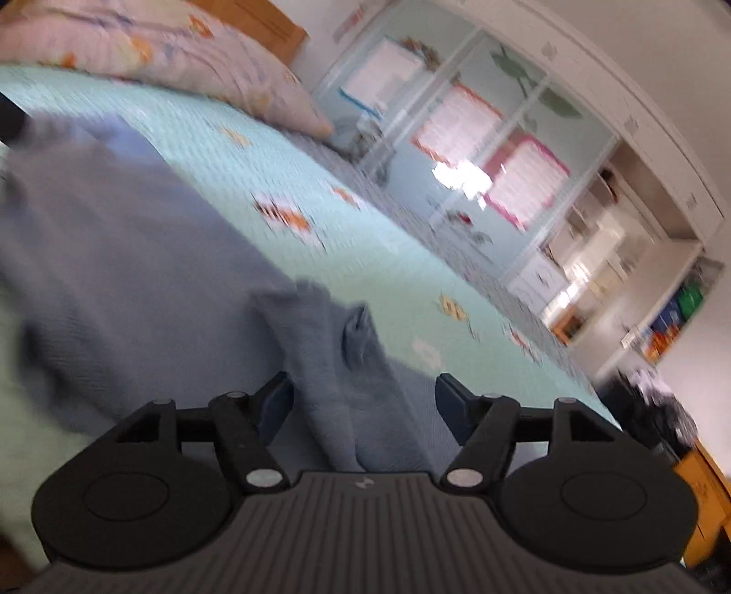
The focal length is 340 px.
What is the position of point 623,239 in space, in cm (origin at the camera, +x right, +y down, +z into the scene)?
(264.5, -60.8, 272.1)

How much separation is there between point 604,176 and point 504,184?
95.6cm

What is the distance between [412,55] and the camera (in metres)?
2.183

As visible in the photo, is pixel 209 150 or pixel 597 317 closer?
pixel 209 150

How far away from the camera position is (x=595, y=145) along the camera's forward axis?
6.580 ft

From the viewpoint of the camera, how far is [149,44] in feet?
1.638

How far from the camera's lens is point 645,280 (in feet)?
7.908

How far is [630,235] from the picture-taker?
8.803 ft

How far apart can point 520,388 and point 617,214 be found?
10.735ft

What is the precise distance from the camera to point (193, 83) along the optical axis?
0.696m

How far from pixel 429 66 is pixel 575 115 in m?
1.205

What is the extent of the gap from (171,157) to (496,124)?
2480mm

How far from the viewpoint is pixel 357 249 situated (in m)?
0.544

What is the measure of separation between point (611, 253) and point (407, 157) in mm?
2293

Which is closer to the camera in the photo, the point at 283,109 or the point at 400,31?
the point at 283,109

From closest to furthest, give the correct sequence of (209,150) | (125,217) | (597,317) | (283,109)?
(125,217) < (209,150) < (283,109) < (597,317)

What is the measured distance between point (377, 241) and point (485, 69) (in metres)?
2.376

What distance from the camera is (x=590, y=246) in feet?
9.284

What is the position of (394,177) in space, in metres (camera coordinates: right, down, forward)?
(0.234, -0.928, 2.504)

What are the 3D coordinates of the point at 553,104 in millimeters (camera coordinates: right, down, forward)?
(1450, -1490, 2017)

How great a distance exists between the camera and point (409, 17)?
2067 mm

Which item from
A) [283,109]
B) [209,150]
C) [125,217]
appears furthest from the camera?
[283,109]

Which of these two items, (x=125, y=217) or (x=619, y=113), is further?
(x=619, y=113)
